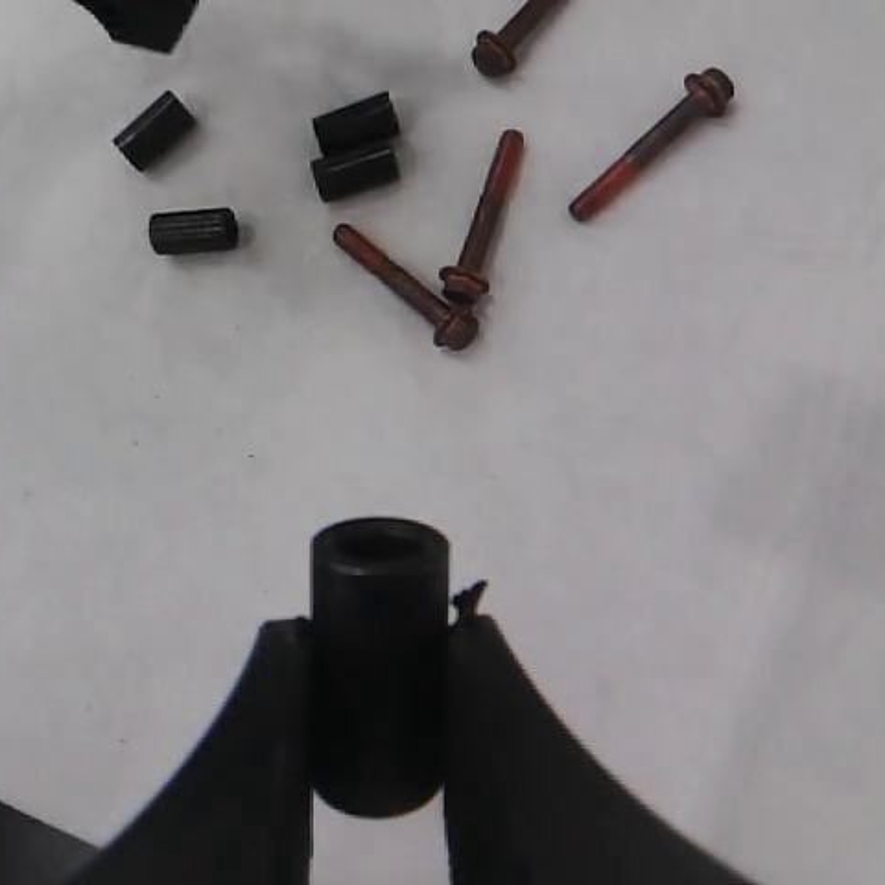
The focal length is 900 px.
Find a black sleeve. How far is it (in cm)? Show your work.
Position in the image: (380, 701)
Edges: (379, 519), (379, 817)
Size in pixels = 817 - 519 = 298 px
True size ~ 3.5 cm
Distance = focal length * true size / size in pixels = 900 * 3.5 / 298 = 10.6 cm
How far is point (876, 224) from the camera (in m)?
0.349
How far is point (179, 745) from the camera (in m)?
0.356
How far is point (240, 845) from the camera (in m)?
0.070
